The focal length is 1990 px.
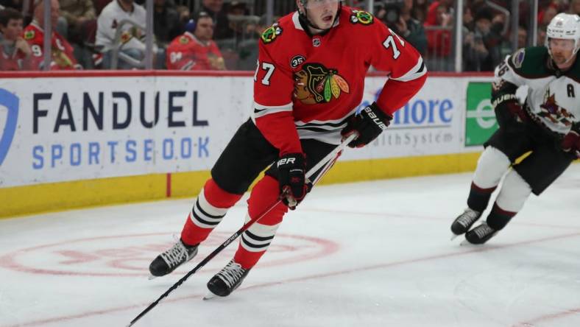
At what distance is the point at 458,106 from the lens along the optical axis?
675 inches

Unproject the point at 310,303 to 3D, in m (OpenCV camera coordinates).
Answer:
(0.07, 0.51, 7.26)

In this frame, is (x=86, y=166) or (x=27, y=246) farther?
(x=86, y=166)

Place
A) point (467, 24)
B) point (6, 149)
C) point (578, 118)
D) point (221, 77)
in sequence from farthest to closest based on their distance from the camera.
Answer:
point (467, 24) → point (221, 77) → point (6, 149) → point (578, 118)

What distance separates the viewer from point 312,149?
290 inches

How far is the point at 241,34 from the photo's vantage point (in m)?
14.2

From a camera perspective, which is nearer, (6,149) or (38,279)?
(38,279)

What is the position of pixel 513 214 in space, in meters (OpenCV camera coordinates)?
(1.09, 0.25, 9.69)

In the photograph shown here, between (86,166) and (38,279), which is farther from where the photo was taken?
(86,166)

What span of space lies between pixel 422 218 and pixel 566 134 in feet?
8.67

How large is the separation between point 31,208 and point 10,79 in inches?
32.7

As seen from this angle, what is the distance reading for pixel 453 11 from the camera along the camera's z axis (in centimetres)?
1721

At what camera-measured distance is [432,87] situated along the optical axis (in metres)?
16.6

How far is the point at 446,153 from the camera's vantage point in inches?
671

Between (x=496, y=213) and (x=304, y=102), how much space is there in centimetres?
271

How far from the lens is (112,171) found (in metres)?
12.4

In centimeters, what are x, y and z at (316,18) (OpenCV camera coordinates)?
(9, -50, 684)

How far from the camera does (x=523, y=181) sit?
9511 millimetres

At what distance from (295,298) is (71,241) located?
2782 mm

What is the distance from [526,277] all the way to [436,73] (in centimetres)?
834

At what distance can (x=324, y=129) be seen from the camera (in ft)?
24.3

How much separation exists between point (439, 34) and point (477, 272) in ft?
28.7

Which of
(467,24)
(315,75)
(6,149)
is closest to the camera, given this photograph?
(315,75)
